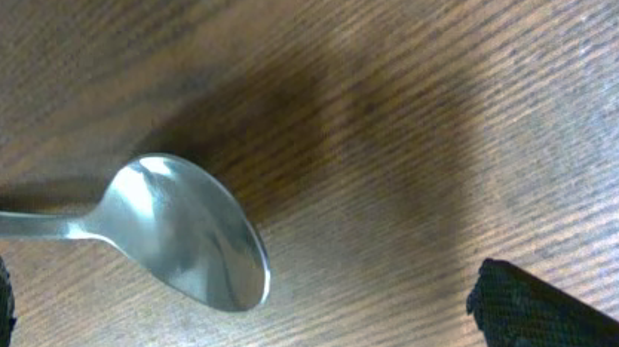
Question: What lateral offset do the fingertips have to make up to be aligned with the spoon? Report lengths in centimetres.
Answer: Left: 2.0 centimeters.

Question: From the tips of the fingers, how far forward along the approach axis is the spoon? Report lengths in centimetres.
Answer: 3.6 centimeters.

